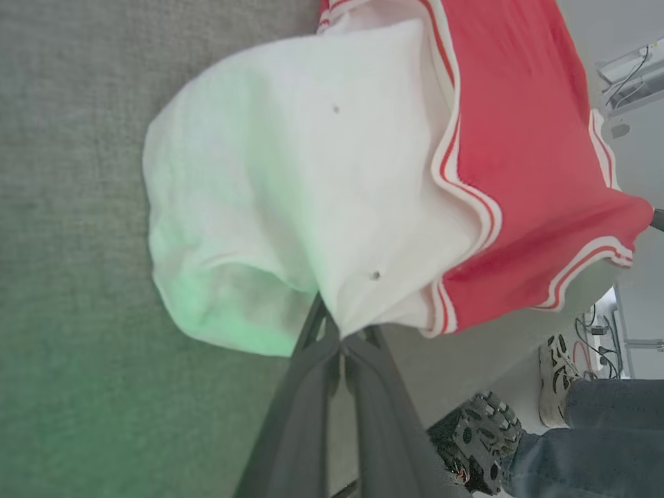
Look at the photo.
pixel <79, 459> camera depth (mm) ... 101
camera range to pixel <580, 342> (mm) ... 1092
farther item, pixel <570, 423> vs pixel <135, 391> ... pixel <570, 423>
distant one of pixel <54, 18>, pixel <254, 38> ... pixel <254, 38>
pixel <153, 308> z-depth (mm) ... 112
